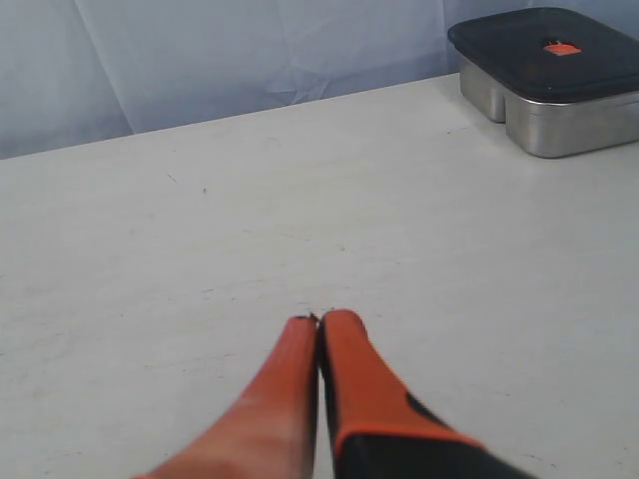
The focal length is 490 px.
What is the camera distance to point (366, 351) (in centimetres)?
9.5

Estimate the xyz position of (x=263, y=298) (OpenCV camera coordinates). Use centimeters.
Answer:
(-4.1, 6.0, 37.0)

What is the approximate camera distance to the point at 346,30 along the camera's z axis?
64.9 centimetres

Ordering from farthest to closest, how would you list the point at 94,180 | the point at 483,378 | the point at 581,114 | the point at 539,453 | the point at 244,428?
1. the point at 94,180
2. the point at 581,114
3. the point at 483,378
4. the point at 539,453
5. the point at 244,428

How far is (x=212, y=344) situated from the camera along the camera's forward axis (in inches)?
13.34

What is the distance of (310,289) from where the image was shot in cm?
37.1

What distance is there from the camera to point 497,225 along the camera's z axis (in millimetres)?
405

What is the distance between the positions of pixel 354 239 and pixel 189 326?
0.150 m

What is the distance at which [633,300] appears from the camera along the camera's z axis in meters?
0.329

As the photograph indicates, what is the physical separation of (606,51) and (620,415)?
0.357 meters

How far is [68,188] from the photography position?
54.8cm

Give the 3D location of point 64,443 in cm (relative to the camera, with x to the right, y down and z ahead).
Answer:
(-14.8, 13.0, 28.9)

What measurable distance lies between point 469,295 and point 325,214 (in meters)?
0.154

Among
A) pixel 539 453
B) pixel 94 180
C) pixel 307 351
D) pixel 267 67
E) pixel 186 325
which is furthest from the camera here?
pixel 267 67

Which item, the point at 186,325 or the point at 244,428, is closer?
the point at 244,428

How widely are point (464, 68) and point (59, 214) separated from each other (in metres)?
0.466

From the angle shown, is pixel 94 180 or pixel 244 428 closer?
pixel 244 428

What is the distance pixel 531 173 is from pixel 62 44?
56.3cm

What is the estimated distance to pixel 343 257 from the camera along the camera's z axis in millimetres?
397

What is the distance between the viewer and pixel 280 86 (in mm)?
679

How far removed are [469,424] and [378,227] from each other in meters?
0.188

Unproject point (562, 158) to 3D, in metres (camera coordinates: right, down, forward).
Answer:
(0.230, -0.058, 0.468)

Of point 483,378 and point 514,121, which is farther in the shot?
point 514,121
